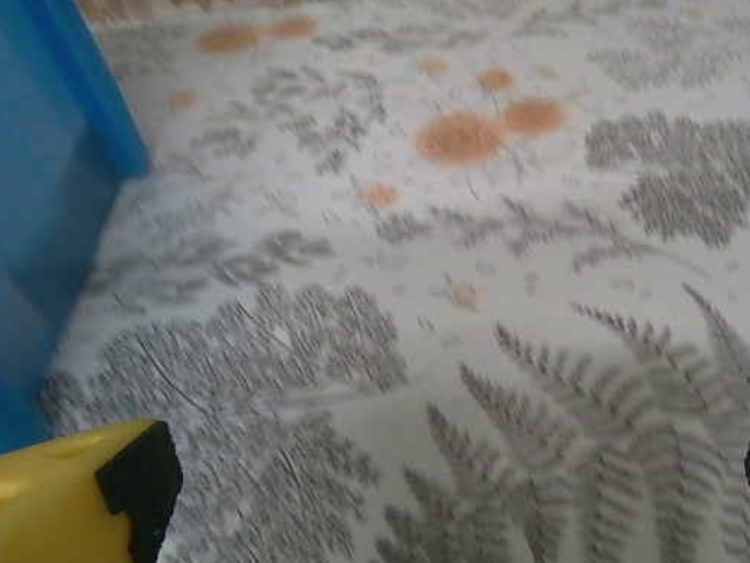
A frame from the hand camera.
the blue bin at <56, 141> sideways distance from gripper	left by 15 cm
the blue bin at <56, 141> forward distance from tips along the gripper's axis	14 cm
